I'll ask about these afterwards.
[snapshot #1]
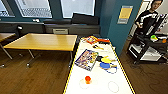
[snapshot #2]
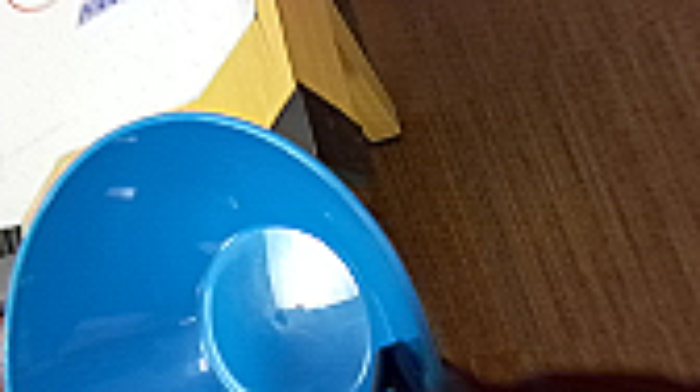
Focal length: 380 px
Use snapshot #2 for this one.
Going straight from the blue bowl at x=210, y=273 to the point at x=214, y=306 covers 17 millimeters.
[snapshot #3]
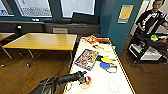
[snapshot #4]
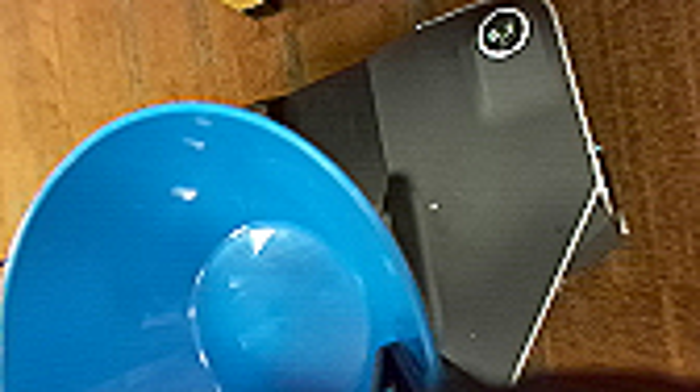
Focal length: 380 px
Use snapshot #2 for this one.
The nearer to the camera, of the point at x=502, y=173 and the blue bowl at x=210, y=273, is the blue bowl at x=210, y=273.
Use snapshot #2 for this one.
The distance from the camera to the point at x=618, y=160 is 832 millimeters.
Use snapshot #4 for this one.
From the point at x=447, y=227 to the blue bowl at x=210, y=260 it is 327 millimeters.
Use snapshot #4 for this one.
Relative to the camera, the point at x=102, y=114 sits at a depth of 1297 millimeters.
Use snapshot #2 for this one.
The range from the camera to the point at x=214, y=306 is 197 millimeters.
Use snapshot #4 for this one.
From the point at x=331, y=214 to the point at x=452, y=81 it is 375 millimeters.
